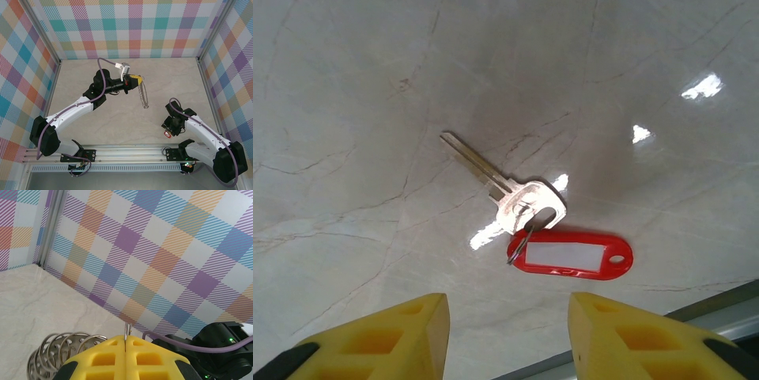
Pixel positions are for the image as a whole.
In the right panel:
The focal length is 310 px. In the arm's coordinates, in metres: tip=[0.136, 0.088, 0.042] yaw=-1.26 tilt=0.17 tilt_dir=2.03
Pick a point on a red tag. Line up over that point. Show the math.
Red tag: pixel (573, 256)
Going straight down, the gripper lands at: (520, 243)
Gap right in the image: about 0.021 m
Gap up in the image: about -0.005 m
Image right, in the arm's axes = (cos(yaw), sin(yaw)) = (cos(-1.26), sin(-1.26)) = (0.306, -0.952)
Image up, in the arm's axes = (-sin(yaw), cos(yaw)) = (0.952, 0.306)
Move = gap right * image right + gap up * image up = 0.021 * (0.306, -0.952) + (-0.005) * (0.952, 0.306) = (0.002, -0.022) m
Target = tip + move = (0.136, 0.088) + (0.002, -0.022) = (0.138, 0.066) m
Distance to move = sqrt(0.002^2 + (-0.022)^2) = 0.022 m
Lined up to begin with (within 0.02 m)? 0.022 >= 0.02, so no
